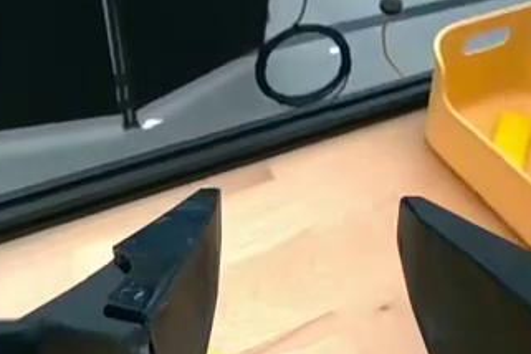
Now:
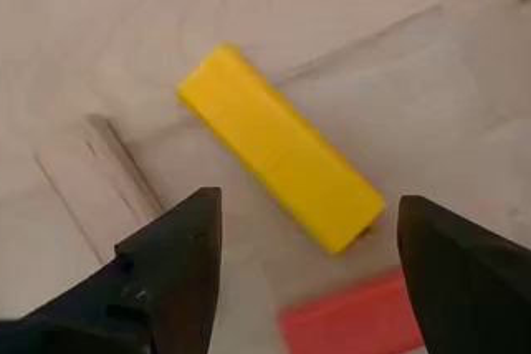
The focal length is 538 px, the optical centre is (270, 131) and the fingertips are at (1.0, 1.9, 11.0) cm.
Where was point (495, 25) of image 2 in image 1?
[367, 324]
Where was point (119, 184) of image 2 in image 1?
out of view
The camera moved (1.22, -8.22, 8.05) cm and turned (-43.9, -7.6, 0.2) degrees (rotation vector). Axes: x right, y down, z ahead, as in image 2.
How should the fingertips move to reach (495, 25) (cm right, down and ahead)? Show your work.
Match in image 1: (367, 324)
Lens distortion: small
Corrected for the turn = (367, 324) rotated by (43.9, 7.6, -0.2) degrees = (451, -112)
Parallax in y = -112 − 25 = -137 px
Pixels from centre = -112 − 131 = -243 px
Depth = (focal length × move down − pixels from centre × move ahead) / parallax = (538 × (-8.22) − (-243) × 8.05) / (-137) = (-4422.36 − (-1956.15)) / (-137) = -2466.21 / (-137) = 18.0 cm
Right of the camera = (x − centre x) × depth / focal length = (495 − 270) × 18.0 / 538 = 7.5 cm
Down from the camera = (y − centre y) × depth / focal length = (25 − 131) × 18.0 / 538 = -3.5 cm
Offset = (right, down, depth) − fingertips = (7.5, -3.5, 18.0) − (1.0, 1.9, 11.0) = (6.5, -5.4, 7.0) cm
Between the fingers? no
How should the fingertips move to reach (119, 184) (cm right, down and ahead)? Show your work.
Match in image 1: out of view, so can't triangulate
Depth by eye ≈ 17.7 cm
Right of the camera = (x − centre x) × depth / focal length = (119 − 270) × 17.7 / 538 = -5.0 cm
Down from the camera = (y − centre y) × depth / focal length = (184 − 131) × 17.7 / 538 = 1.7 cm
Offset = (right, down, depth) − fingertips = (-5.0, 1.7, 17.7) − (1.0, 1.9, 11.0) = (-6.0, -0.2, 6.7) cm
Between the fingers? no
